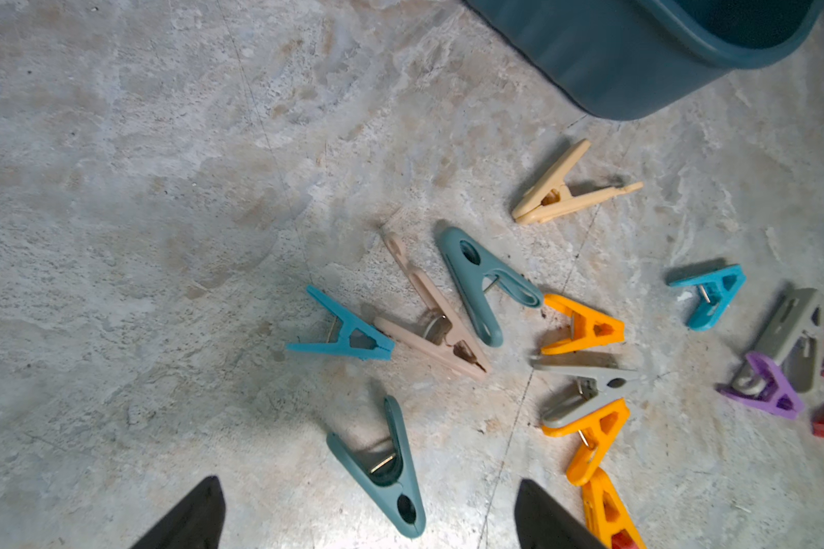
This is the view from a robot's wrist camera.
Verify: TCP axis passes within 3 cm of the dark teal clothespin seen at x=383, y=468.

nope

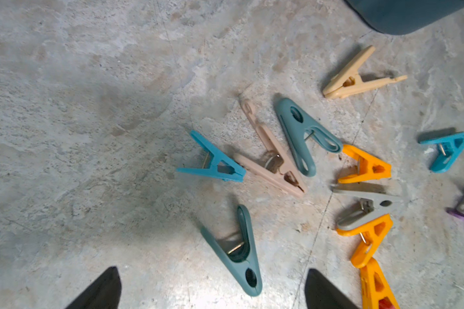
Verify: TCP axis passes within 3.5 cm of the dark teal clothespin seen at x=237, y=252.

nope

